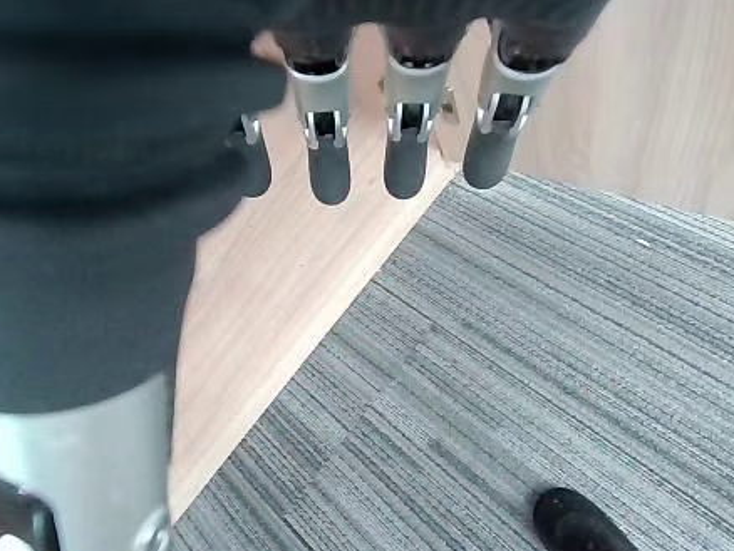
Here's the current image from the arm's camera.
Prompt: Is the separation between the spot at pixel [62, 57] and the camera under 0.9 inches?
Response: No

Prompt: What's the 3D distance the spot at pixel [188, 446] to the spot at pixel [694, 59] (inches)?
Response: 24.2 inches

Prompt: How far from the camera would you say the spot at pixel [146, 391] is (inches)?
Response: 2.7 inches

